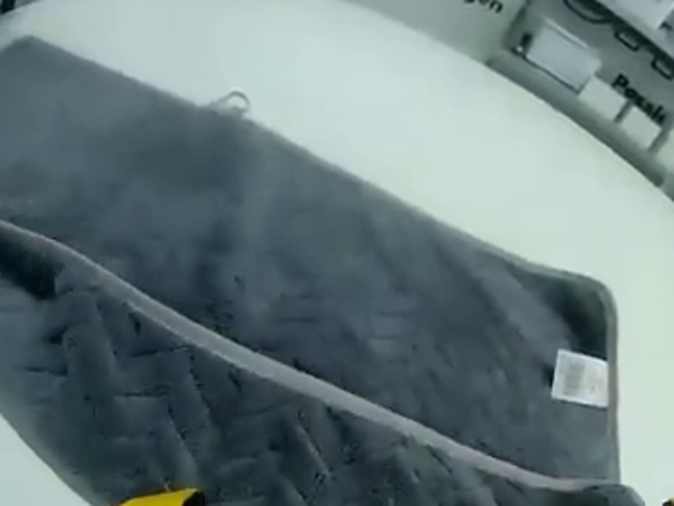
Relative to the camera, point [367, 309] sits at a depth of 8.2 in.
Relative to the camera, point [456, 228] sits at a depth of 11.6 in.
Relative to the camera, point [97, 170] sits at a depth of 9.0 in.
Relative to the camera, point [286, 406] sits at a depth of 6.2 in.
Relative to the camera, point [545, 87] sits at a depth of 73.4 in.
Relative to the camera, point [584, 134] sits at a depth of 33.5 in.
